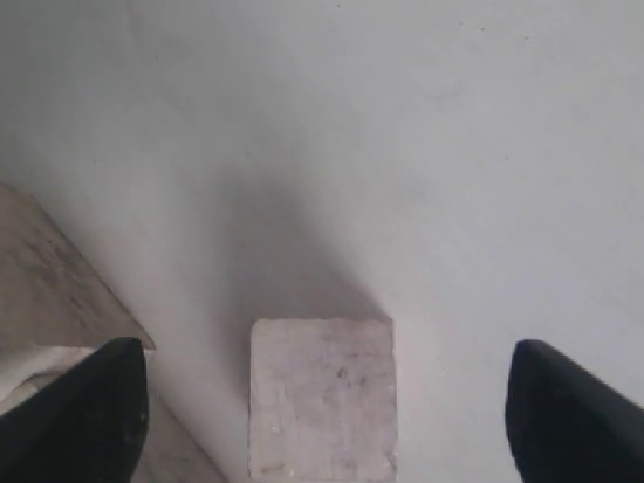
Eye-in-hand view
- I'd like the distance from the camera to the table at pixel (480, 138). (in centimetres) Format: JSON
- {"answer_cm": 19.3}
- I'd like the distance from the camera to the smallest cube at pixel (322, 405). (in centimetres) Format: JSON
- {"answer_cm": 14.7}
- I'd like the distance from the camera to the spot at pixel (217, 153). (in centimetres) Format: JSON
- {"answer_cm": 20.6}
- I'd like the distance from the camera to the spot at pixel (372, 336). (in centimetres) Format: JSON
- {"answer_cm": 14.8}
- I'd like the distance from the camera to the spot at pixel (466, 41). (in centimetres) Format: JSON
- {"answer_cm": 19.9}
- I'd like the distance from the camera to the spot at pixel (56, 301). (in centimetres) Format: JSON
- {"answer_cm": 16.2}
